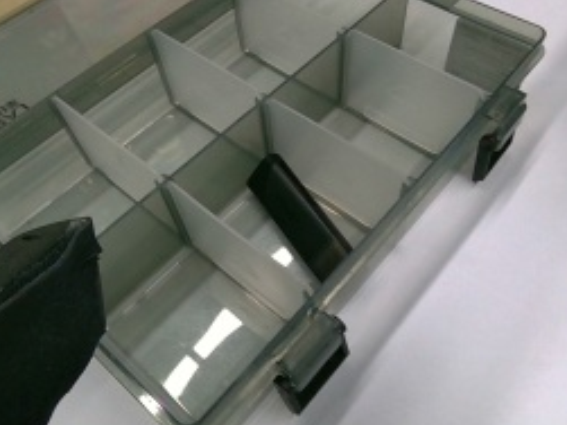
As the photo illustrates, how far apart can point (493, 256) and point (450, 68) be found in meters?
0.099

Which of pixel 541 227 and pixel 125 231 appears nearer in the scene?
pixel 125 231

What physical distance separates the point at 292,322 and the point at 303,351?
1.1 cm

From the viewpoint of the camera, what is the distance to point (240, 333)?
0.567 feet

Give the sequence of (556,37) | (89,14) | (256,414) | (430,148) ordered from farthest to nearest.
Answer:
(89,14) > (556,37) > (430,148) > (256,414)

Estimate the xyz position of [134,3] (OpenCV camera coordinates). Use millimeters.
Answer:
(-86, -121, 292)

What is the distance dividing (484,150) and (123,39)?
0.199 metres

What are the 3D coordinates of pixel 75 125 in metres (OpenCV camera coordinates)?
(-0.079, -0.033, 0.192)

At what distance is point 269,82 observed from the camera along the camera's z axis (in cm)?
24.5

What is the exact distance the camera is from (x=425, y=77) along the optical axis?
185 millimetres

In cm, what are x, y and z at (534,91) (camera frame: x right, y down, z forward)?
(12.0, -5.8, 23.1)

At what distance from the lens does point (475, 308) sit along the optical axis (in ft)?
0.566

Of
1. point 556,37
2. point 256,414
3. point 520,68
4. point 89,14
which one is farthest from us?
point 89,14

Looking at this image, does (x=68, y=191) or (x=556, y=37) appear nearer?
(x=68, y=191)

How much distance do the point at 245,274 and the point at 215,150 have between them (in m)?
0.045

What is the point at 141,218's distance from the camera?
0.531 ft

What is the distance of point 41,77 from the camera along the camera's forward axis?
259 mm

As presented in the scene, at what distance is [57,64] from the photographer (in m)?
0.265

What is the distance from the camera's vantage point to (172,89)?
22.9 cm

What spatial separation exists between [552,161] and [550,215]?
0.029 metres

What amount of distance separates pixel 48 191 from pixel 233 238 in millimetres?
109

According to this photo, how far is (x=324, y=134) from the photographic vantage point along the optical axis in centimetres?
16.9

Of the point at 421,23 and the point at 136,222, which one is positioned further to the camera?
the point at 421,23
